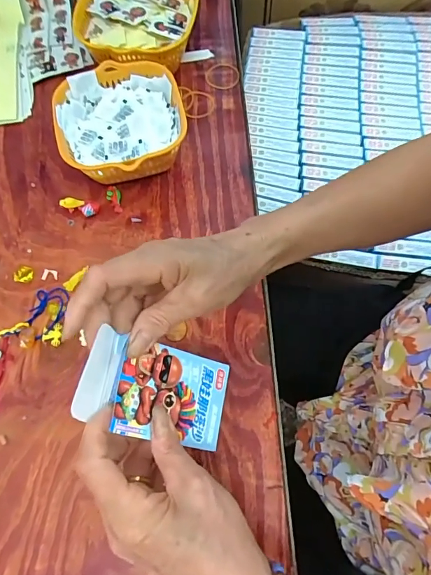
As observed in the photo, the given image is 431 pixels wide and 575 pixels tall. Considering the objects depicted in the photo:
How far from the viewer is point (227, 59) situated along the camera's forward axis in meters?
0.549

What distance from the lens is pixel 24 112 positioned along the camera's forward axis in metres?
0.517

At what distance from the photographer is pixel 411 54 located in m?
0.680

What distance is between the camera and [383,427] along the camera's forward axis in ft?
0.979

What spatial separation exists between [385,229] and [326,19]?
0.569 meters

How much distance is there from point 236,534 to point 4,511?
0.234m

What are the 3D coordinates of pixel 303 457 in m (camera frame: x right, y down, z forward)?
(0.088, 0.170, 0.408)

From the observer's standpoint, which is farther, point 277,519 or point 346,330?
point 346,330

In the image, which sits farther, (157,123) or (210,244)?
(157,123)

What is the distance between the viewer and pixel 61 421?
1.233 feet

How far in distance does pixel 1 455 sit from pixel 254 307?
27.4 cm

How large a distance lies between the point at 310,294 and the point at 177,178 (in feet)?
0.745

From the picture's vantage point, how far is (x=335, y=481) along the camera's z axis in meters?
0.372

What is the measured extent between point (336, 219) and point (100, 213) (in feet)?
0.893

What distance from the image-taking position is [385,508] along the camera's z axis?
0.838ft

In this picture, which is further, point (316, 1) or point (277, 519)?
point (316, 1)

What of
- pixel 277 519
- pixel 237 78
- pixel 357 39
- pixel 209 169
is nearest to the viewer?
pixel 277 519

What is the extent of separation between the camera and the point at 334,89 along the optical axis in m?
0.657

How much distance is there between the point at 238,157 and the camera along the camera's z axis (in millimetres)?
488

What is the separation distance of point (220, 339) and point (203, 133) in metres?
0.261

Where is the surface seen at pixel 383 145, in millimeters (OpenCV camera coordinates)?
(253, -215, 614)

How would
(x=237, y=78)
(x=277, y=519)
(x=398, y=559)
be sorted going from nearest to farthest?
1. (x=398, y=559)
2. (x=277, y=519)
3. (x=237, y=78)

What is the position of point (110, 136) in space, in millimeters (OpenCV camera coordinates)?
(-119, -171, 461)
